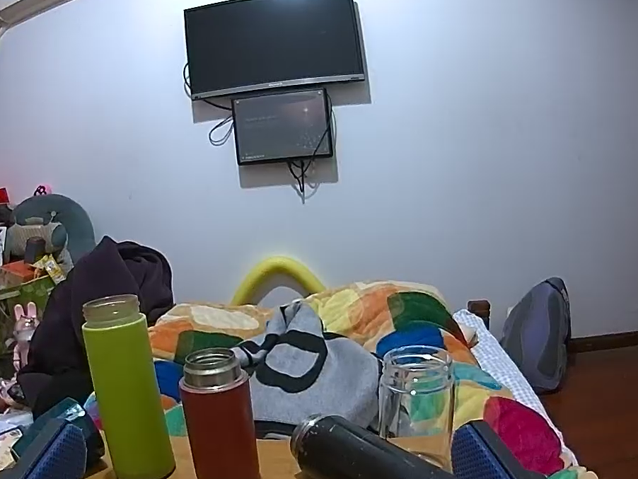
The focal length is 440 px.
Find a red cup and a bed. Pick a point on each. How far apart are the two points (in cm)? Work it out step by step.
Red cup: pixel (218, 424), depth ≈ 35.8 cm
Bed: pixel (418, 320), depth ≈ 94.5 cm
Gap across the image ≈ 39.1 cm
Depth gap = 94.5 − 35.8 = 58.7 cm
Total distance = √(gap across the image² + depth gap²) = √(39.1² + 58.7²) = 70.5 cm
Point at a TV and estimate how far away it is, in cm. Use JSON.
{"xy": [274, 42], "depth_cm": 158.4}
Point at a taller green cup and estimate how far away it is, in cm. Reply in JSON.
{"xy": [126, 391], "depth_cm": 37.8}
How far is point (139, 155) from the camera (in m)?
1.874
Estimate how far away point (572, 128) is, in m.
1.506
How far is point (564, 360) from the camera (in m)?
1.524
